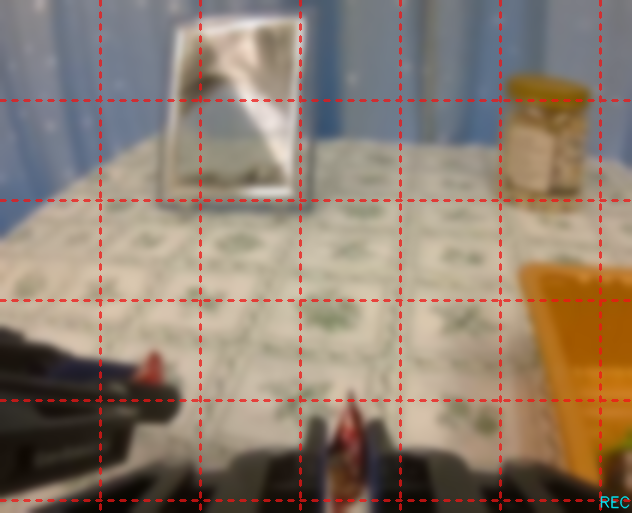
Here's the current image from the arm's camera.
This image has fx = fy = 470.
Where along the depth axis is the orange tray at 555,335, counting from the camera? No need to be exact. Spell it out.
eight inches

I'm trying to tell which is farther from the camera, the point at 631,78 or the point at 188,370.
the point at 631,78

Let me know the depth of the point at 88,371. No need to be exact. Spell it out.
seven inches

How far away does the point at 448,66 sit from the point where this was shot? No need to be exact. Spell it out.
twenty-six inches

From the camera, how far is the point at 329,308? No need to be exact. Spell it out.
thirteen inches

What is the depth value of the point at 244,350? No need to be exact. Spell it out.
twelve inches

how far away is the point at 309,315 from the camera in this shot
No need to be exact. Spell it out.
thirteen inches

